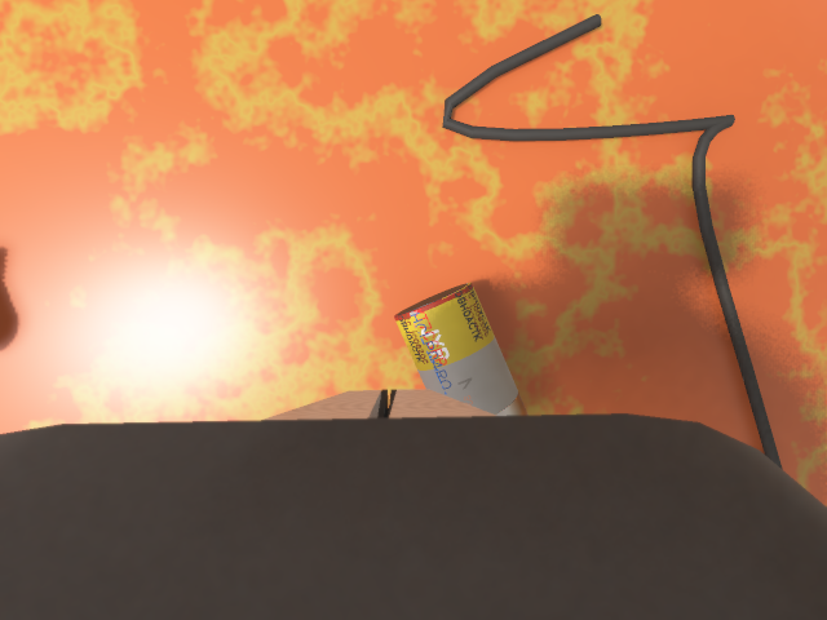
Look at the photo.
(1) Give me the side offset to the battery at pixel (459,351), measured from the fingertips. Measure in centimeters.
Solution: 2.1 centimeters right
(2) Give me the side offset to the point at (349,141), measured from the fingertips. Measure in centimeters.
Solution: 2.2 centimeters left
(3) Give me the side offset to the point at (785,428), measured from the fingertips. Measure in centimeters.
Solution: 17.5 centimeters right
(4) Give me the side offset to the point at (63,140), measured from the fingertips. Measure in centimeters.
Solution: 13.5 centimeters left
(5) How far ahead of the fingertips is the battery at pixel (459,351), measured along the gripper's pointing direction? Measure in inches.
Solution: 2.3 inches
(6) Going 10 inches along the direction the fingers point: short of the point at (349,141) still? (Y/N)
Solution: N
